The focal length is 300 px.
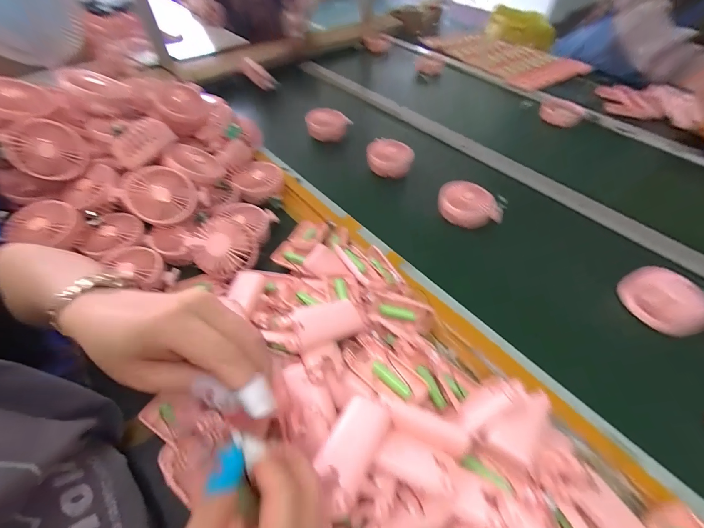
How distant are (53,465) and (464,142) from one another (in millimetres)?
834

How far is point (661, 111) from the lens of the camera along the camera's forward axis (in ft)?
2.65

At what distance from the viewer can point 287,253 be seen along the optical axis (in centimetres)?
48.4

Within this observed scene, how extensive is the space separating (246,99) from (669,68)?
1.12 meters

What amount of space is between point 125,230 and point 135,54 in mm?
748

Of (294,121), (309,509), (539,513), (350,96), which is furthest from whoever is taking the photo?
(294,121)

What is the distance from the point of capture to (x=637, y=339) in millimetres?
653

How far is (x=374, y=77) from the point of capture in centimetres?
112.7

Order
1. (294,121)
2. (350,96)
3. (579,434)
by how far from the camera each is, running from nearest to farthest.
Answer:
(579,434), (350,96), (294,121)

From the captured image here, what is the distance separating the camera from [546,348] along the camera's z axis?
29.99 inches

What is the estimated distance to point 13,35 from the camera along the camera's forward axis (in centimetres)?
61.3

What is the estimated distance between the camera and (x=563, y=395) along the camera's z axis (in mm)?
373

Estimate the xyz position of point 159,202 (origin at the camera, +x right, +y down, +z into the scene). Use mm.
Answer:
(-288, -92, 455)

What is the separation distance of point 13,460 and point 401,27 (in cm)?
147.5

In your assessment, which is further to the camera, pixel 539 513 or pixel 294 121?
pixel 294 121

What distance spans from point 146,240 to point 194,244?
10.5cm

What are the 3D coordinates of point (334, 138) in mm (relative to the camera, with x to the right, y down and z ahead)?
(-44, -304, 734)

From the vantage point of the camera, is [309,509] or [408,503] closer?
[309,509]

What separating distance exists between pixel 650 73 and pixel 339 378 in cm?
101.3

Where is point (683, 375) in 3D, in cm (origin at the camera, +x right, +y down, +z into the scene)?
(65.8, 22.2, 60.5)

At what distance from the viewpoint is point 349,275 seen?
43.7 cm

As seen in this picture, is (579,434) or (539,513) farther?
(579,434)

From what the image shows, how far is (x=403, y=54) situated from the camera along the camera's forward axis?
108.7 cm
